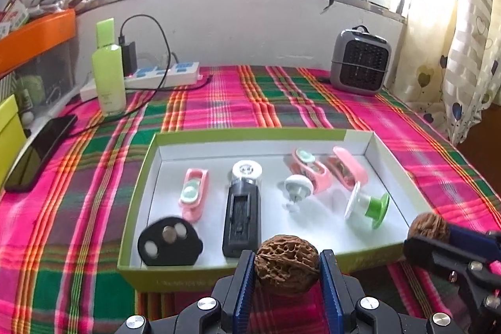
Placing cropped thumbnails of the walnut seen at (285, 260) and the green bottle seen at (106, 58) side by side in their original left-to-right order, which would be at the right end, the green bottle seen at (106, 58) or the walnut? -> the walnut
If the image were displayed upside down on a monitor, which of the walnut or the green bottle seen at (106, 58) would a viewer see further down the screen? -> the green bottle
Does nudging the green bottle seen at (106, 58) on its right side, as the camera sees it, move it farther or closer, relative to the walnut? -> farther
